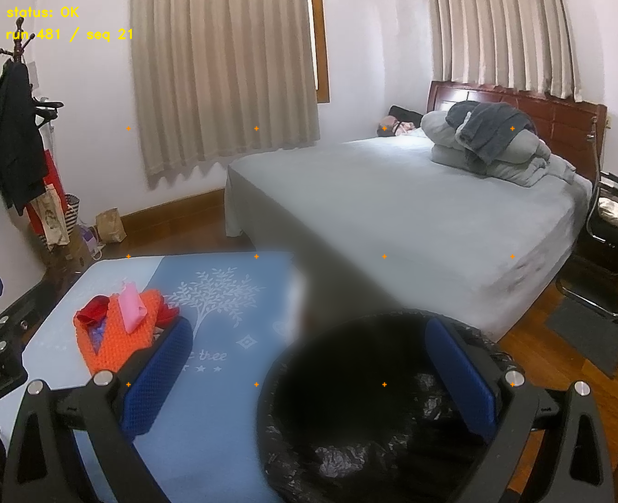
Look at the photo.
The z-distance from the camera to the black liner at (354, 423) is 40.3 centimetres.
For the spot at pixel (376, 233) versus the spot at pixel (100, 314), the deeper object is the spot at pixel (376, 233).
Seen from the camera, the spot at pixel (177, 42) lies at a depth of 151.5 centimetres.
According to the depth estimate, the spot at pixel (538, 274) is 78.9 centimetres from the camera.
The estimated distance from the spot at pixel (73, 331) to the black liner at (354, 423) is 57.3 centimetres.
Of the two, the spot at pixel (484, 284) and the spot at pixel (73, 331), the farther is the spot at pixel (484, 284).
